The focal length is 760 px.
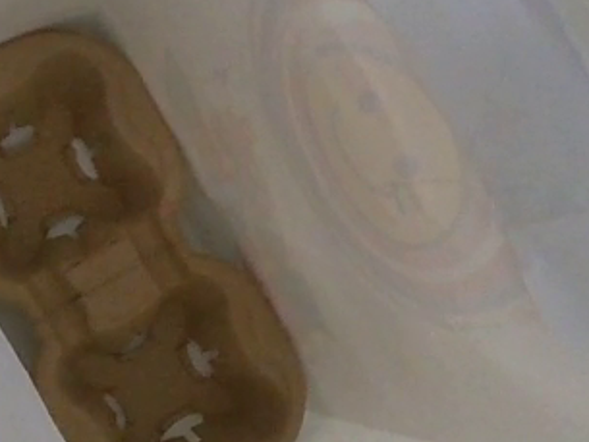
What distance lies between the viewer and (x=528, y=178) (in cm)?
17.7

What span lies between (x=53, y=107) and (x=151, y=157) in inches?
2.11

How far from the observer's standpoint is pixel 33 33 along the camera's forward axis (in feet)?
1.048

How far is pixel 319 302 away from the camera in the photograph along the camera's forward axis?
29.3 centimetres

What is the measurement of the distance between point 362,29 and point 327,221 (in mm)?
78

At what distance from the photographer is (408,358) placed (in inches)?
9.85

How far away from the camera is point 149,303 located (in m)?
0.320

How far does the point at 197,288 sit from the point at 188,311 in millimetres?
14

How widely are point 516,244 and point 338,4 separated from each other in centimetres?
7.5

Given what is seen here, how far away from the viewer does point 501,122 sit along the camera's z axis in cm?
17.6

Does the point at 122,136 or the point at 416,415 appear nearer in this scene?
the point at 416,415

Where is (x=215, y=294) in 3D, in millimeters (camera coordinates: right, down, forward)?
(-35, 32, 331)

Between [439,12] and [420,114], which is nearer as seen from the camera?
[439,12]

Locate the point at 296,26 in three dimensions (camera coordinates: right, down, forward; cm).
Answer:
(0.0, -5.6, 22.2)

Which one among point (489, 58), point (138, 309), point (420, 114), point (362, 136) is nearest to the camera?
point (489, 58)

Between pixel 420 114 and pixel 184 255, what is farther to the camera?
pixel 184 255

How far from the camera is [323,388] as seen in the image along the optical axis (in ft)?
1.045

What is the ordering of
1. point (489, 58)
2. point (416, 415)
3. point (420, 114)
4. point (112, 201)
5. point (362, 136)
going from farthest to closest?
point (112, 201), point (416, 415), point (362, 136), point (420, 114), point (489, 58)

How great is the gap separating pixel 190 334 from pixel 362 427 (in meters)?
0.090

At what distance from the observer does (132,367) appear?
13.24 inches

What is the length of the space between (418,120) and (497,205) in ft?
0.095

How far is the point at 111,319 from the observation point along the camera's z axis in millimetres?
311

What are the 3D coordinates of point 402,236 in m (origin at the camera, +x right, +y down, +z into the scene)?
(0.030, 0.005, 0.226)
